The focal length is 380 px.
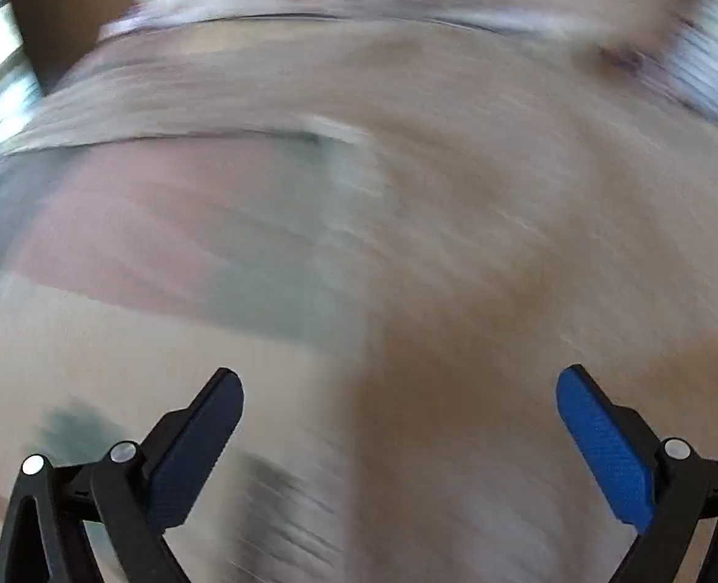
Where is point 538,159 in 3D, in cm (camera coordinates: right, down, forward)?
(11.9, -8.8, 22.2)

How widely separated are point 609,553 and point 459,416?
103 millimetres

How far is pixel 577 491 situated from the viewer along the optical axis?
0.128 meters

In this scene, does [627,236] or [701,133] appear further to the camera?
[701,133]

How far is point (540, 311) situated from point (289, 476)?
137mm

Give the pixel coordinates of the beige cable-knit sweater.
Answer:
(557,265)

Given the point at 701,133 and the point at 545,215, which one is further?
the point at 701,133

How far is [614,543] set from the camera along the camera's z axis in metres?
0.113

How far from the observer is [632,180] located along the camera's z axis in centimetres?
22.0

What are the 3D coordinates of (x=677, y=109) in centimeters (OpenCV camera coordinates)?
(36.3, -20.8, 28.1)

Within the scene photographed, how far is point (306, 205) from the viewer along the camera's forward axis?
7.85 inches

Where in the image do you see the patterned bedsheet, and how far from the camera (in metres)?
(126,296), 0.175 metres

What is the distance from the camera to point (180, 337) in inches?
6.44

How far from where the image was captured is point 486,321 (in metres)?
0.168

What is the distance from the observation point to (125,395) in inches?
5.92

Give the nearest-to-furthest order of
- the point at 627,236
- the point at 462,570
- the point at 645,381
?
1. the point at 462,570
2. the point at 645,381
3. the point at 627,236

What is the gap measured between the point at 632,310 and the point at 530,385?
8.2 centimetres

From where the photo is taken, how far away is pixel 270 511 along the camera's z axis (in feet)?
0.425

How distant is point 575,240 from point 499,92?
5.88 inches
